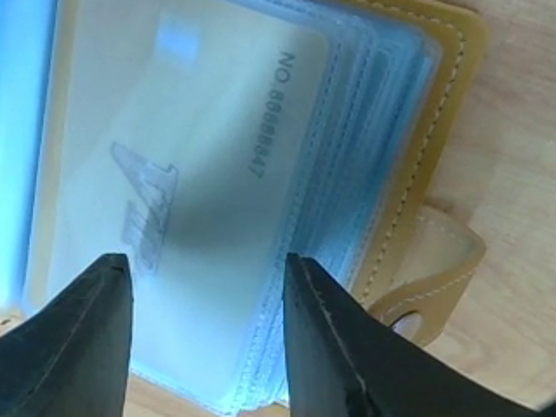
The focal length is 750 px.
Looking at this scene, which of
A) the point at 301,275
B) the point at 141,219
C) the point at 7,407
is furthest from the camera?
the point at 141,219

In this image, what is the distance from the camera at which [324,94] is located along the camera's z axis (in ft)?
0.446

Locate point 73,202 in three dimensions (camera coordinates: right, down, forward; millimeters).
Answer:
(-44, -1, 158)

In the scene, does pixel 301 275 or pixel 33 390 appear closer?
pixel 33 390

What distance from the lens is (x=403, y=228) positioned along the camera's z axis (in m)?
0.161

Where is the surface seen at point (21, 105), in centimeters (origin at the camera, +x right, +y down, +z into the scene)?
(-5.5, -2.2, 15.4)

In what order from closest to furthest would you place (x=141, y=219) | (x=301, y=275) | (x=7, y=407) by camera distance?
1. (x=7, y=407)
2. (x=301, y=275)
3. (x=141, y=219)

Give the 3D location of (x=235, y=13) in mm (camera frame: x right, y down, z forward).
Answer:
(-8, -35, 133)

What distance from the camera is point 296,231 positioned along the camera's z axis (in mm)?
149

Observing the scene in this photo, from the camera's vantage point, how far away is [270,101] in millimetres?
138

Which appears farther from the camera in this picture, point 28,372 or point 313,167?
point 313,167

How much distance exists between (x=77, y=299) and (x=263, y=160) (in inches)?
1.84

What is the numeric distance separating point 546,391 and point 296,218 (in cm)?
7.5

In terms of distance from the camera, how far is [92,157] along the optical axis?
0.152 meters

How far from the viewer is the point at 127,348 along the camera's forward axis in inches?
5.52

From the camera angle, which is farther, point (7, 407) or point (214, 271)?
point (214, 271)

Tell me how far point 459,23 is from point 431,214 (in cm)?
4.0

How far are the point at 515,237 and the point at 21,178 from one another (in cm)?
10.7

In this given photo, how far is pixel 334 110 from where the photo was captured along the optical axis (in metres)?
0.138

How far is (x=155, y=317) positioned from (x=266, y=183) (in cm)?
4.3

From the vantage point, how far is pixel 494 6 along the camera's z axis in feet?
0.462

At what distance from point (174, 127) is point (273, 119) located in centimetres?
2.0

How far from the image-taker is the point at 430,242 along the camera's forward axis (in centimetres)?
16.4
